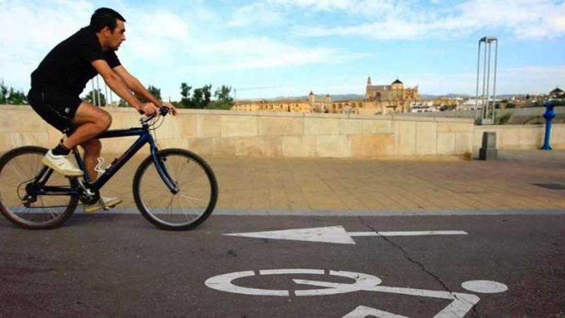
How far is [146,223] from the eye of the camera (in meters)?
4.48

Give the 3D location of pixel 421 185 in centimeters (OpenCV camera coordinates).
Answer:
(236, 45, 729)

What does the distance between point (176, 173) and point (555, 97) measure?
155ft

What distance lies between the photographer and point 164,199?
4355 millimetres

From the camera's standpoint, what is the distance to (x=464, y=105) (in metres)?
66.1

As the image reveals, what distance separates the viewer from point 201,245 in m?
3.83

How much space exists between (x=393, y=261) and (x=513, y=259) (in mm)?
1022

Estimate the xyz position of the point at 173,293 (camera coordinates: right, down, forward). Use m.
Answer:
(-0.72, 0.89, 2.83)

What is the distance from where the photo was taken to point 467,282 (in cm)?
307

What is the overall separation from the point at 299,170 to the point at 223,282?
5921 millimetres

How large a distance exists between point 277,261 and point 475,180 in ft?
18.8

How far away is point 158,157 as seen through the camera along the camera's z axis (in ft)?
13.6

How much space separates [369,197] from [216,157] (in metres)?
5.14

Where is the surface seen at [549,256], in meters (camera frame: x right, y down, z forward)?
(2.27, 0.82, 3.65)

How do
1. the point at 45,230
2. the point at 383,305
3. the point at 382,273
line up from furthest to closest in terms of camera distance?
the point at 45,230 > the point at 382,273 > the point at 383,305

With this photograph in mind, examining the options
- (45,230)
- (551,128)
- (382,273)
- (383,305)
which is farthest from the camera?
(551,128)

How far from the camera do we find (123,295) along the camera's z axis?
279cm

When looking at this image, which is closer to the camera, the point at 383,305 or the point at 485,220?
the point at 383,305

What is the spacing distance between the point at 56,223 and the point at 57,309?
1862 millimetres

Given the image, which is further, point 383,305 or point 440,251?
point 440,251

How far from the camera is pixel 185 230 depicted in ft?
13.9

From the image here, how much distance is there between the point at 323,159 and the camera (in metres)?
10.9

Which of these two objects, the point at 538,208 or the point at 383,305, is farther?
the point at 538,208
